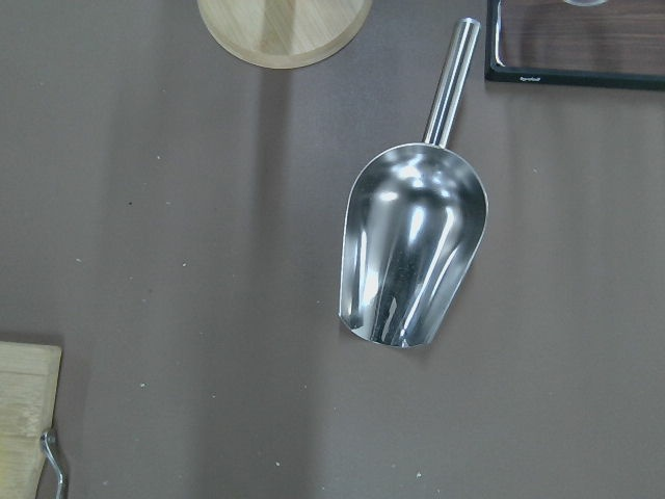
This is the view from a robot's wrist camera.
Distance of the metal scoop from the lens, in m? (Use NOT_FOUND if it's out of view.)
0.348 metres
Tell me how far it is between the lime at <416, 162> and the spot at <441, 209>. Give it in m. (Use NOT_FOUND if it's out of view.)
NOT_FOUND
